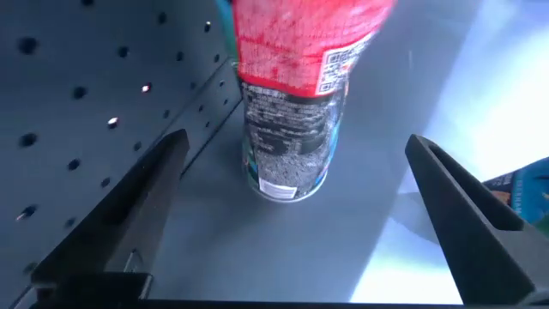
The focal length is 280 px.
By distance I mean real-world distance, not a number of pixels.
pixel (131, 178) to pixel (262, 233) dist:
124 mm
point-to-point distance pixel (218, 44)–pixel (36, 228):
134 mm
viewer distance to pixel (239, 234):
198 mm
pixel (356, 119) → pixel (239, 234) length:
140 mm
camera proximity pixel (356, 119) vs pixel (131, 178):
pixel (131, 178)
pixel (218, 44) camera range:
174 mm
